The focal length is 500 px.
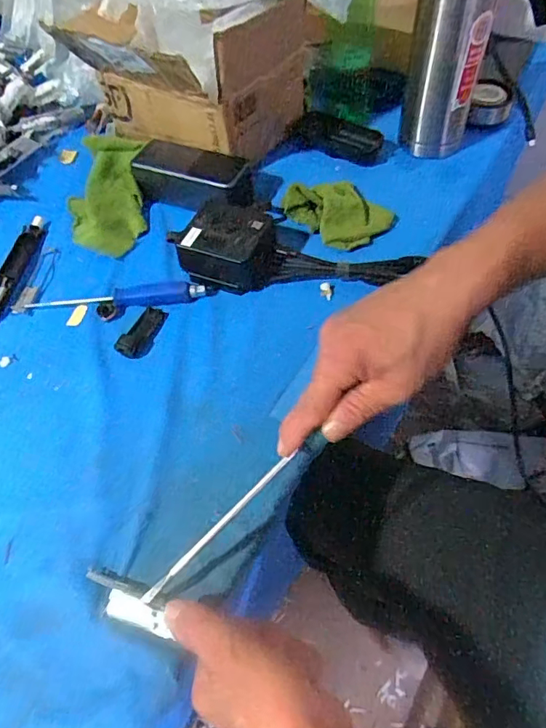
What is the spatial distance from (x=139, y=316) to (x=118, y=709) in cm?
31.7

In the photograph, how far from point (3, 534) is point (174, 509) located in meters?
0.129

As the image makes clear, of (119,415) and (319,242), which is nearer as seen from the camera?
(119,415)

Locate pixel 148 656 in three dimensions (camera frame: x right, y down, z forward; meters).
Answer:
(-0.080, 0.190, 0.329)

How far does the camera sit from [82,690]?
12.72 inches

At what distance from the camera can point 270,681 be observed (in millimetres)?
275

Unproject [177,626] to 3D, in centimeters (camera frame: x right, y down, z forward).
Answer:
(-5.9, 16.2, 31.2)

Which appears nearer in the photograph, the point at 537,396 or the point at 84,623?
the point at 84,623

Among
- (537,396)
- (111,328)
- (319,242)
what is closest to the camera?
(111,328)

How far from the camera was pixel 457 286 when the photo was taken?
0.954 ft

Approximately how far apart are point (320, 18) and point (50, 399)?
0.470 metres

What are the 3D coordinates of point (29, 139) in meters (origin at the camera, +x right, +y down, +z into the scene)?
(-0.308, -0.285, 0.646)

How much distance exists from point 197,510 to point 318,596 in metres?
0.587

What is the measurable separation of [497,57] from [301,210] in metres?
0.496

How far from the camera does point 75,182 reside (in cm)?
64.9

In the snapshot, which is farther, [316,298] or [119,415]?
[316,298]

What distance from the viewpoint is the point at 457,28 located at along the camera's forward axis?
0.490m

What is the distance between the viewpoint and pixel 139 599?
1.106ft

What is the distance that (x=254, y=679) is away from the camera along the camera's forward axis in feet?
0.908

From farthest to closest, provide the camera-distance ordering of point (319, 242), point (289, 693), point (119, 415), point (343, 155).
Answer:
point (343, 155), point (319, 242), point (119, 415), point (289, 693)

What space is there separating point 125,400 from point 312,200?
0.296 meters

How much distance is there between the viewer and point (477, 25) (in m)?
0.484

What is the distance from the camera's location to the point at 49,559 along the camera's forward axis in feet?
1.213
